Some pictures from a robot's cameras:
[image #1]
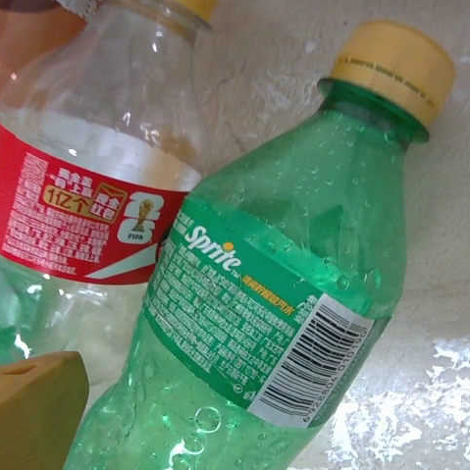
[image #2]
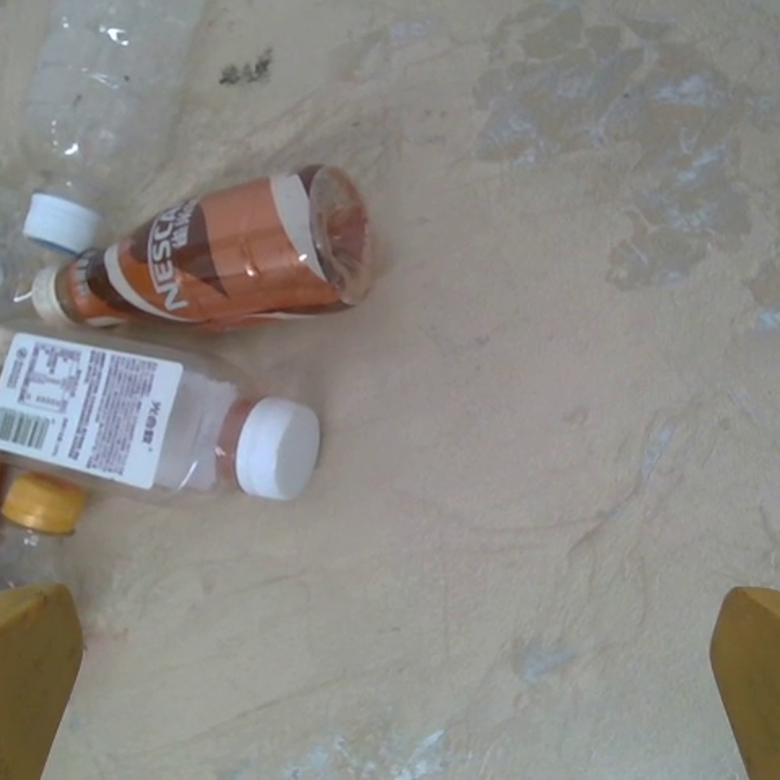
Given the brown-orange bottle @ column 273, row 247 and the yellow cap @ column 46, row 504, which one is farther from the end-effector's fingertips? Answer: The yellow cap.
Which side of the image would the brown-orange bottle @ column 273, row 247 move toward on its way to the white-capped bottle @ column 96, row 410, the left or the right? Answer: Left.
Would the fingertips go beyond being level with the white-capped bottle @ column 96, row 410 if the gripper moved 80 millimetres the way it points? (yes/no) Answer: No.
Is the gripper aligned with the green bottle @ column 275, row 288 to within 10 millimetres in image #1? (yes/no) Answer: No.
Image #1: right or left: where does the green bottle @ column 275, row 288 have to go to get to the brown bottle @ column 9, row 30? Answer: Left.
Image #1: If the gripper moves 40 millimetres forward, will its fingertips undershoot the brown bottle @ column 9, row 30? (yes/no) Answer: Yes.
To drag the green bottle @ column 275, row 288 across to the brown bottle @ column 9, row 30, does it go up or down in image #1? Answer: Up.
